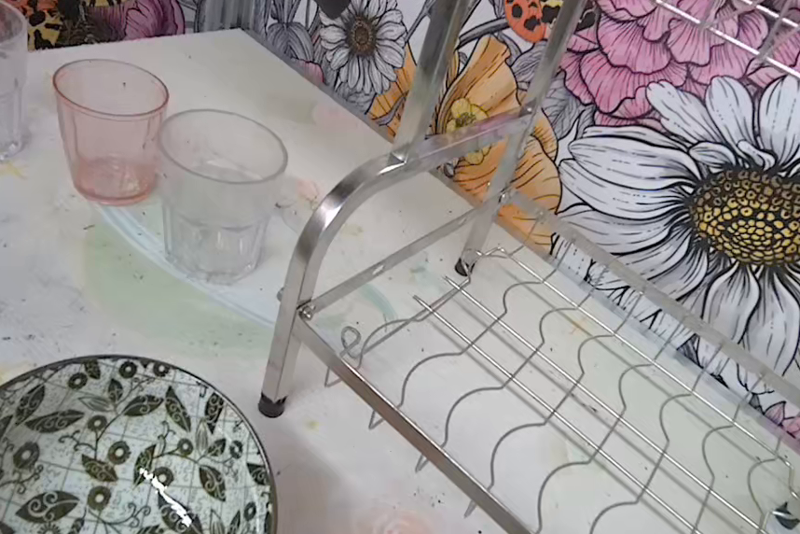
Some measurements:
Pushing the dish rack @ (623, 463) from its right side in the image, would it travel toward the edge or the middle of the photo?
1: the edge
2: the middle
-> 2: the middle
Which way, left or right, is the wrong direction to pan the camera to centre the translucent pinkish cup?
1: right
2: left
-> 1: right
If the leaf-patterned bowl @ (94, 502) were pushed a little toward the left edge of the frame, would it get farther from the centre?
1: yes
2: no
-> 1: yes
